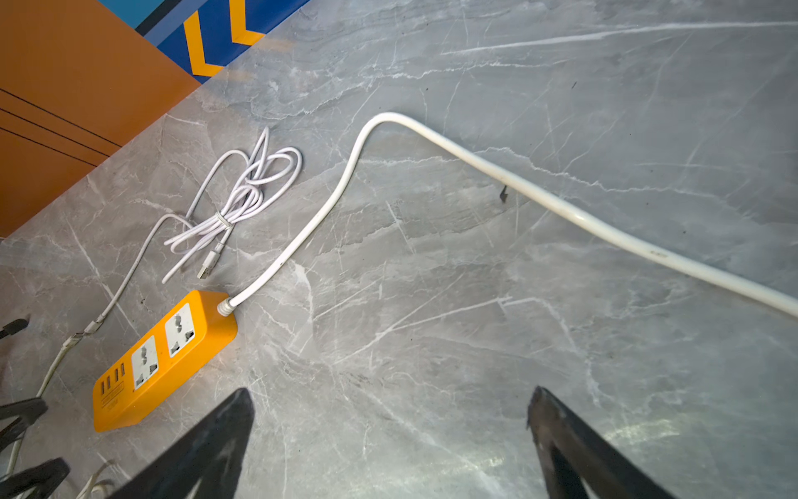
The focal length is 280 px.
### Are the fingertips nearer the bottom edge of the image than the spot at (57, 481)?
no

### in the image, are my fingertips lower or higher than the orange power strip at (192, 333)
lower

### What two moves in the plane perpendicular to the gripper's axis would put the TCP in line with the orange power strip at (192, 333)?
0.181 m left / 0.093 m down

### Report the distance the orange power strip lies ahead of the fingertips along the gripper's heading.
0.128 m

